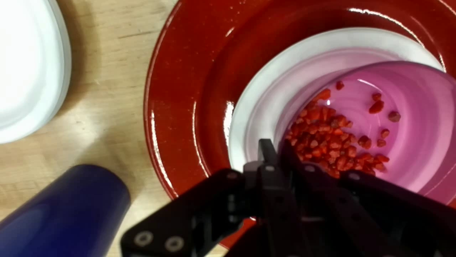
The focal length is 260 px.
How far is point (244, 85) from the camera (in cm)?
17.9
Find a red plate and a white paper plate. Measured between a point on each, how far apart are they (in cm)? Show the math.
Red plate: at (181, 89), depth ~ 17.5 cm
White paper plate: at (247, 104), depth ~ 17.7 cm
Difference across the image ~ 4.5 cm
Depth difference = 17.7 - 17.5 = 0.2 cm
Total distance = sqrt(difference across the image**2 + depth difference**2) = sqrt(4.5**2 + 0.2**2) = 4.5 cm
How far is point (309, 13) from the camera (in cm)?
16.1
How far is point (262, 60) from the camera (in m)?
0.172
